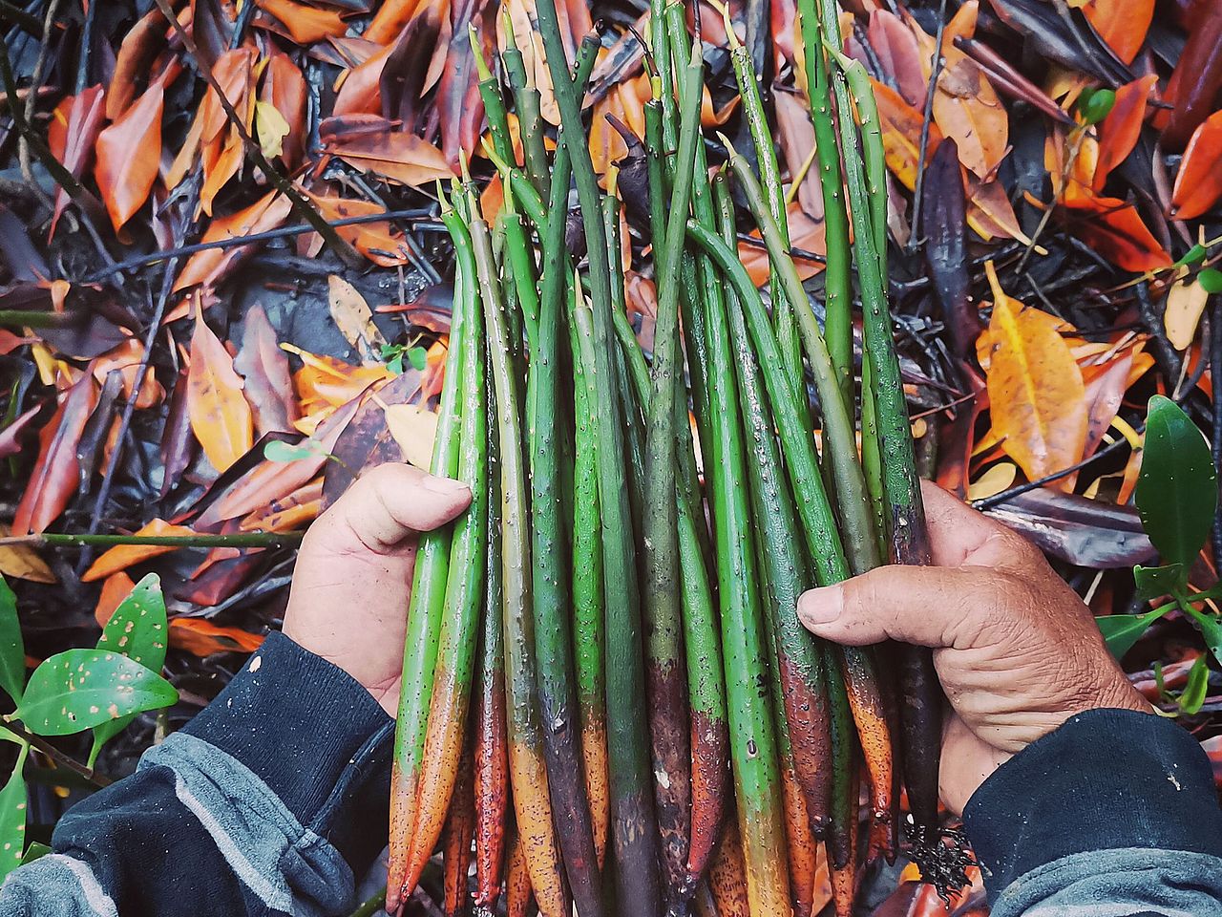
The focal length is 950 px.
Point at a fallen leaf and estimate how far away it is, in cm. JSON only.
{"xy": [1035, 392], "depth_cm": 44.0}
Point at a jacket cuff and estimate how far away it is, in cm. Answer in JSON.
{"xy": [308, 741], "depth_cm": 37.3}
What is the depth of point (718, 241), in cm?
33.9
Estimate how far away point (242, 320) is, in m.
0.522
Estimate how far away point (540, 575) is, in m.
0.317
